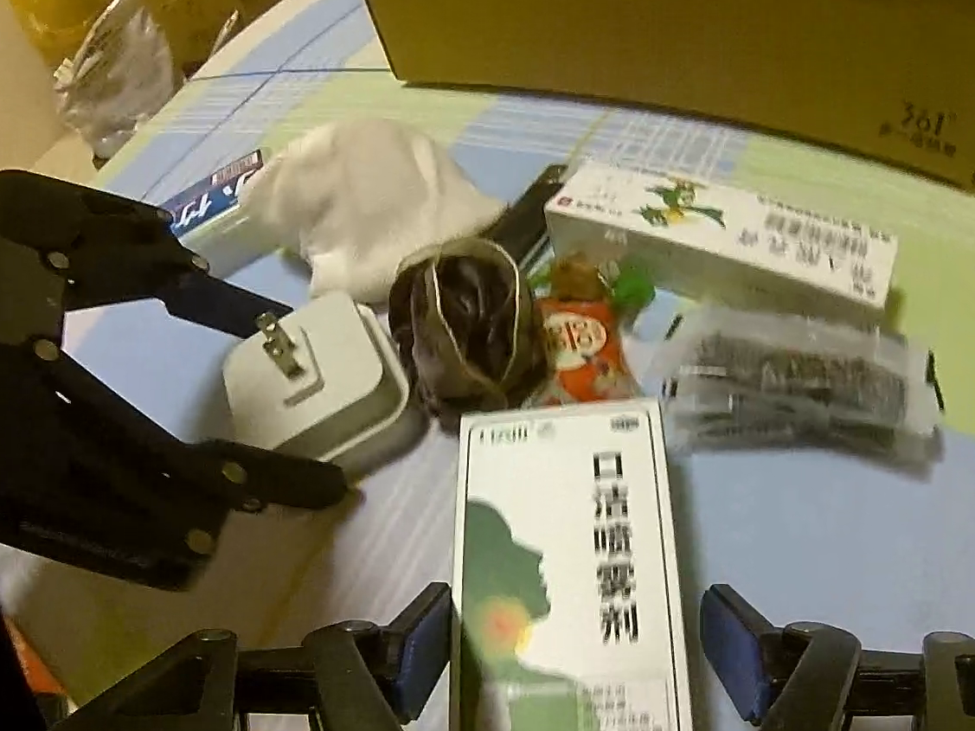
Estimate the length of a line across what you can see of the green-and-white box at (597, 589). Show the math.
Actual size ≈ 4.9 cm
Opposite edges: (452, 593), (679, 587)
Size in pixels = √((679 - 452)² + (593 - 587)²) = 227 px
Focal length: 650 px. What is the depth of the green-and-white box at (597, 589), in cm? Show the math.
Distance from the camera = focal length × actual size / size in pixels = 650 × 4.9 / 227 = 14.0 cm
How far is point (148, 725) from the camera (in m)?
0.058
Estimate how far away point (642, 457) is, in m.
0.167
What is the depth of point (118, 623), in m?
0.198
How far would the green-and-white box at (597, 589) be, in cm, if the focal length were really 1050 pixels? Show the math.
Distance from the camera = focal length × actual size / size in pixels = 1050 × 4.9 / 227 = 22.7 cm
